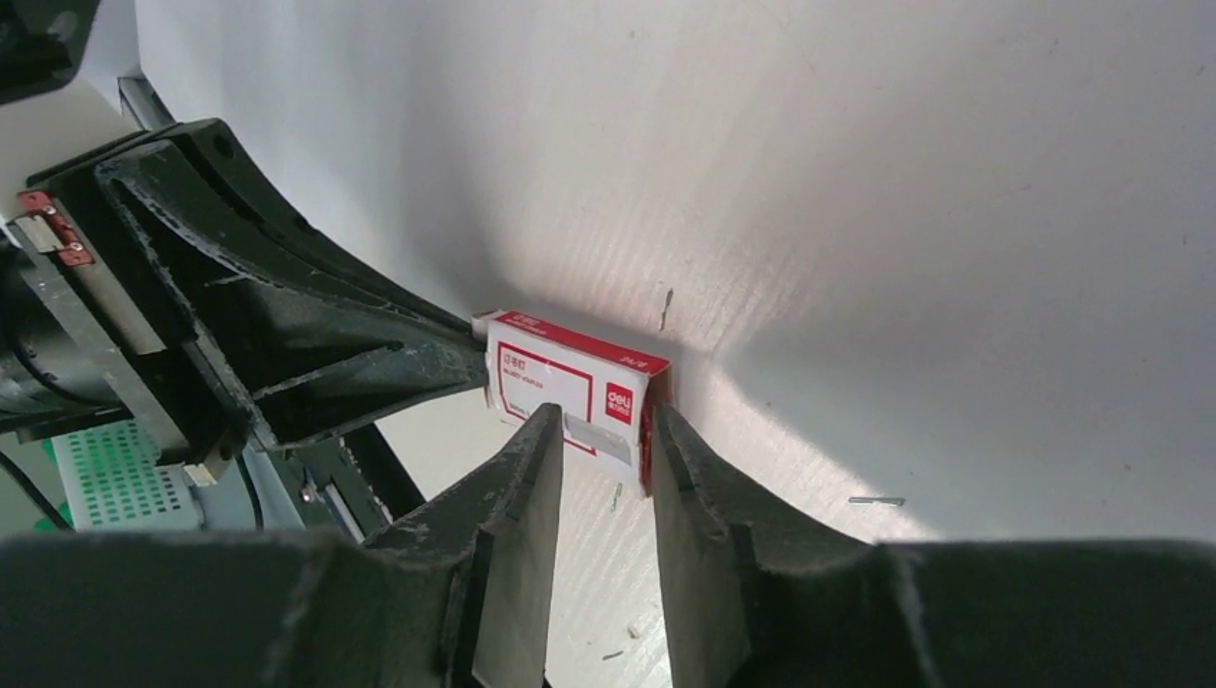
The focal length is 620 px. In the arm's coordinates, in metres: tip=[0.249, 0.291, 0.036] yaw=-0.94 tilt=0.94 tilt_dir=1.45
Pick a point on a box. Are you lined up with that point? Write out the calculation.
Box: at (577, 384)
Going straight down, the gripper lands at: (674, 387)
Gap right in the image ≈ -0.027 m
Gap up in the image ≈ -0.004 m
Image right, in the arm's axes = (cos(yaw), sin(yaw)) = (cos(-0.94), sin(-0.94)) = (0.590, -0.808)
Image up, in the arm's axes = (-sin(yaw), cos(yaw)) = (0.808, 0.590)
Move = gap right * image right + gap up * image up = -0.027 * (0.590, -0.808) + (-0.004) * (0.808, 0.590) = (-0.019, 0.019) m
Target = tip + move = (0.249, 0.291) + (-0.019, 0.019) = (0.230, 0.310) m
Distance to move = sqrt((-0.019)^2 + 0.019^2) = 0.027 m
Lined up (within 0.02 m)? 0.027 >= 0.02, so no
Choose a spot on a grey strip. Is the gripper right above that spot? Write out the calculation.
Grey strip: at (598, 439)
Going straight down, the gripper lands at: (674, 387)
Gap right in the image ≈ -0.018 m
Gap up in the image ≈ -0.018 m
Image right, in the arm's axes = (cos(yaw), sin(yaw)) = (cos(-0.94), sin(-0.94)) = (0.590, -0.808)
Image up, in the arm's axes = (-sin(yaw), cos(yaw)) = (0.808, 0.590)
Move = gap right * image right + gap up * image up = -0.018 * (0.590, -0.808) + (-0.018) * (0.808, 0.590) = (-0.025, 0.004) m
Target = tip + move = (0.249, 0.291) + (-0.025, 0.004) = (0.224, 0.295) m
Distance to move = sqrt((-0.025)^2 + 0.004^2) = 0.025 m
Lined up (within 0.02 m)? 0.025 >= 0.02, so no
